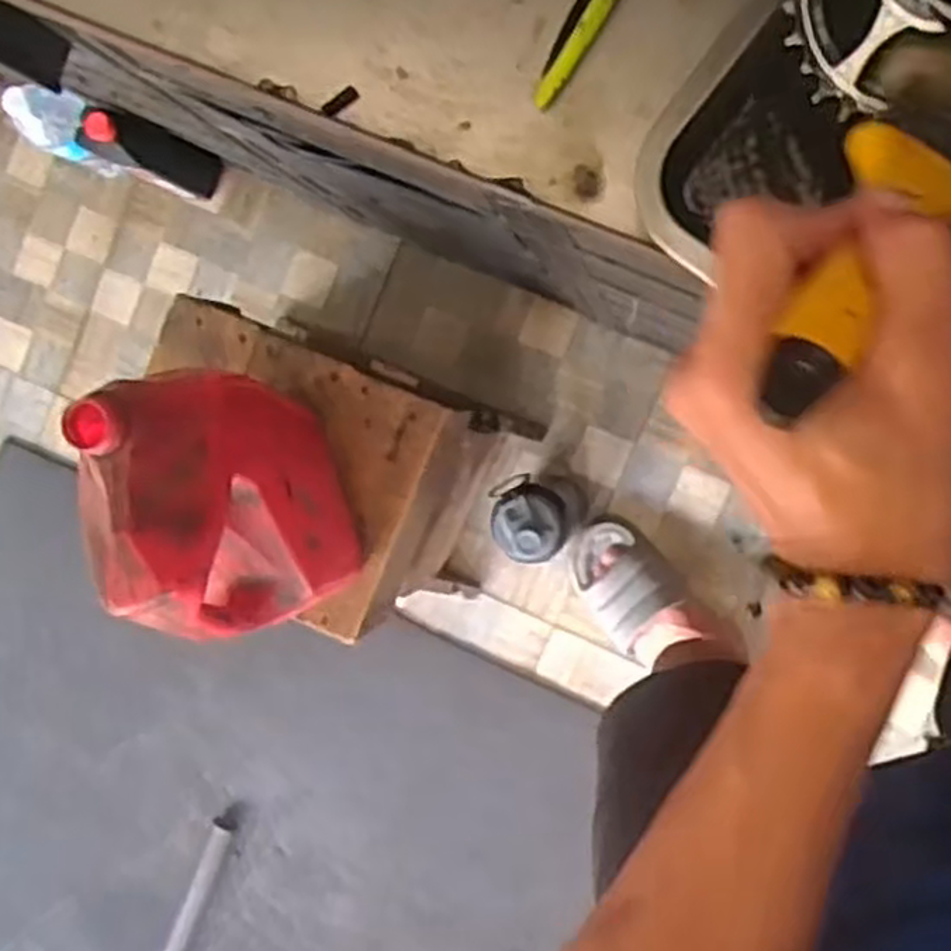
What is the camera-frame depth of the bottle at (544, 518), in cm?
121.4
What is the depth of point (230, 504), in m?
0.78
